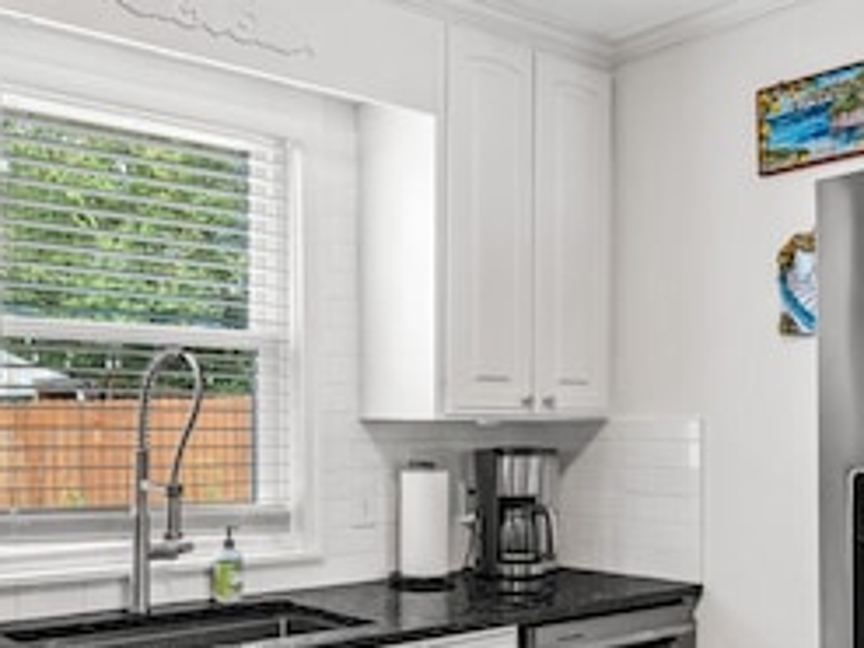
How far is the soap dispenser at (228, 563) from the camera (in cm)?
291.5
